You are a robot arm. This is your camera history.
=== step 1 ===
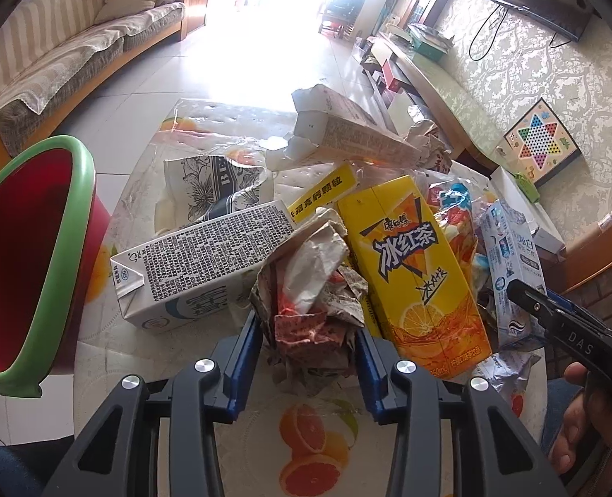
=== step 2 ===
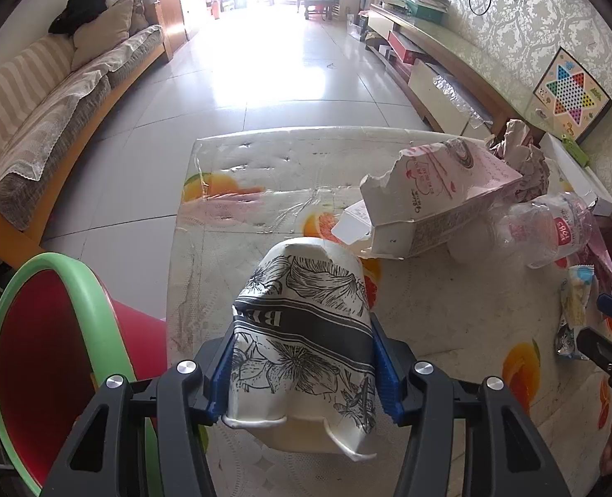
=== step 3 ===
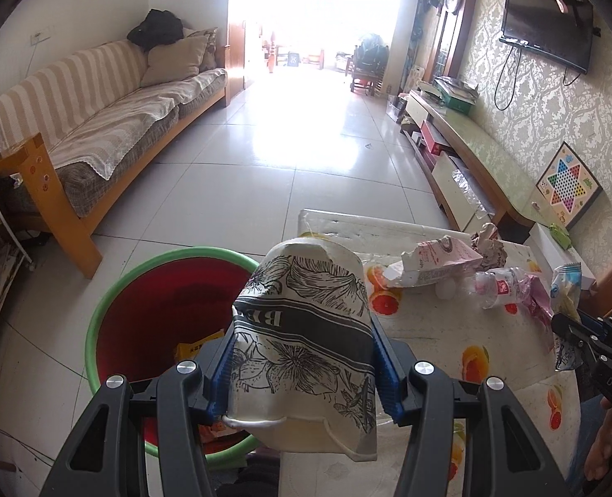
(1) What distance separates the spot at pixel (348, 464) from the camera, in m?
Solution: Approximately 0.179m.
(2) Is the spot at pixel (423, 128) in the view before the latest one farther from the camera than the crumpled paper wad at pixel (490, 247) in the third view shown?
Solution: Yes.
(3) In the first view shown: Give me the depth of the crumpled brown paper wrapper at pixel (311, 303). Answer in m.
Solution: Approximately 0.091m.
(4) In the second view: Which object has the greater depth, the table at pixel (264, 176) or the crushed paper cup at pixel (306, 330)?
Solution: The table.
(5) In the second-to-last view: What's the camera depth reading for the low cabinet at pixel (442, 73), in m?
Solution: Approximately 0.735m.
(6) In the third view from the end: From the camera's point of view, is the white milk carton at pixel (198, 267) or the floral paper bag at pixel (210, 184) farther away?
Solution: The floral paper bag.
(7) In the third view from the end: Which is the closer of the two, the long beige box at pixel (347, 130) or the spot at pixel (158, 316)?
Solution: The spot at pixel (158, 316).
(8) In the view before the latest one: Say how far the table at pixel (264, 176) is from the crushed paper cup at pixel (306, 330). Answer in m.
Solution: Approximately 0.137m.
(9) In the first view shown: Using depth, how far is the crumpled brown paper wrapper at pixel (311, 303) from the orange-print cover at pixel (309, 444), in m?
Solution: Approximately 0.118m.
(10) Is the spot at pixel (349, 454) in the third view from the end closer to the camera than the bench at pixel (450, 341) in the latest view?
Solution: Yes.
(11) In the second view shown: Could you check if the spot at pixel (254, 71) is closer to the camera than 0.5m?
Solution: No.
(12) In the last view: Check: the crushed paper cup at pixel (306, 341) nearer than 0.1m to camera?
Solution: Yes.
